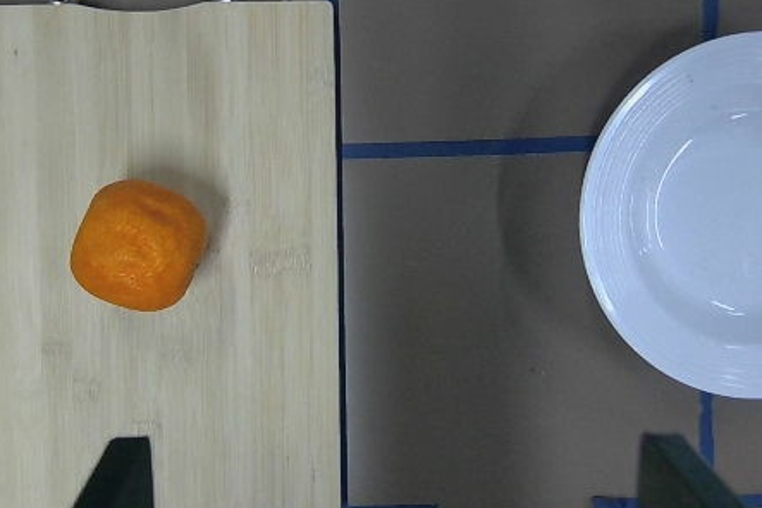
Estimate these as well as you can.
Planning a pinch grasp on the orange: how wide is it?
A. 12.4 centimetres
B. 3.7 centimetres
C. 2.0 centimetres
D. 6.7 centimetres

D

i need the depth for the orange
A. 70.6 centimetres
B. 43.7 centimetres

B

